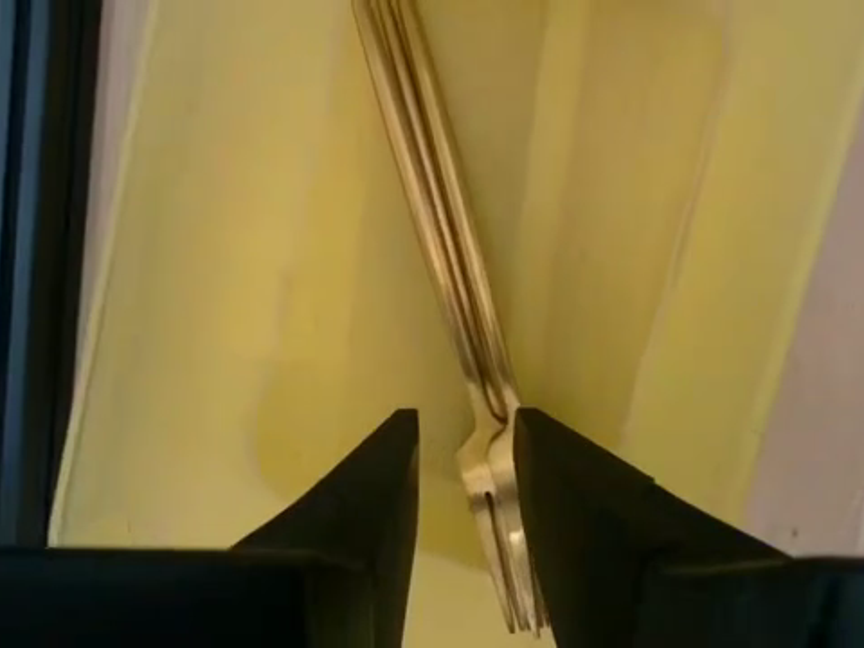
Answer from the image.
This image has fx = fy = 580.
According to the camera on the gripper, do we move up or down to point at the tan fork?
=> up
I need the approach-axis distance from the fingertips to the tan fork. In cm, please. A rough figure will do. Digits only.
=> 8
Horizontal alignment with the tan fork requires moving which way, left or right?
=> left
